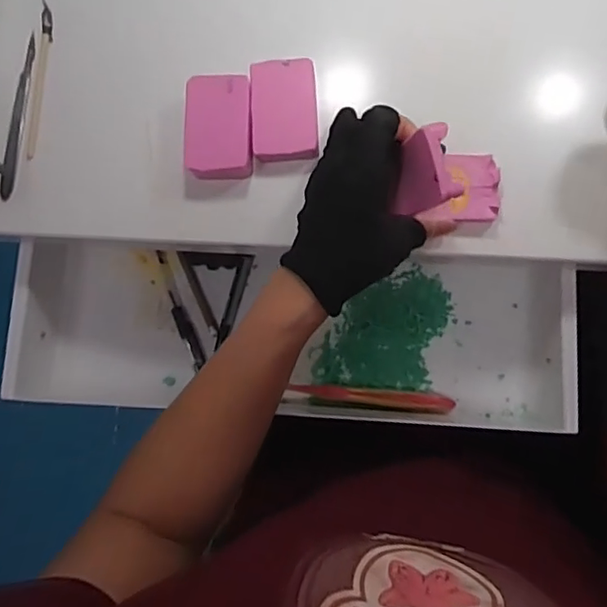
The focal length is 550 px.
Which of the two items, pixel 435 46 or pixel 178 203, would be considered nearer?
pixel 178 203

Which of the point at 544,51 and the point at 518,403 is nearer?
the point at 518,403

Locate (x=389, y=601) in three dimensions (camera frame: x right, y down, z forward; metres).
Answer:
(0.040, 0.137, 0.262)

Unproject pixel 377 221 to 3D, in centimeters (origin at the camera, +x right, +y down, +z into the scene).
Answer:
(4.7, -5.2, 34.3)

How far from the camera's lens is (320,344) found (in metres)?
0.509

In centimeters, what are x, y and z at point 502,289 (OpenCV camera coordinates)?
(17.4, -1.3, 47.2)

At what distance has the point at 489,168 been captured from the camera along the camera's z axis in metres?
0.373

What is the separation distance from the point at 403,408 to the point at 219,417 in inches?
7.53

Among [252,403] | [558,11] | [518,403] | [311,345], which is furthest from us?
[558,11]

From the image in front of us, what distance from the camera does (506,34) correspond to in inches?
26.41

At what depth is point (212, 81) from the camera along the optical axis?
0.384m

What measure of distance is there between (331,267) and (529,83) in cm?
53.0

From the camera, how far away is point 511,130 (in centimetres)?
74.0

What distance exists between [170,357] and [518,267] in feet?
1.133

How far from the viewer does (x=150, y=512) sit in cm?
35.1

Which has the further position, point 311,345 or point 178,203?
point 311,345

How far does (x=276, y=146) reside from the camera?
1.295 feet

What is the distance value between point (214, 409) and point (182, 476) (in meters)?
0.045

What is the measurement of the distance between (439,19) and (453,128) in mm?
149

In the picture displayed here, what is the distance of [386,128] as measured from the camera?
13.13 inches

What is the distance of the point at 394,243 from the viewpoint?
349 millimetres

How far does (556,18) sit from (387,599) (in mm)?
684

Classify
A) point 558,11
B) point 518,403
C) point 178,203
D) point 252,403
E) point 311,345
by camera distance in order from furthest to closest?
point 558,11, point 311,345, point 518,403, point 178,203, point 252,403
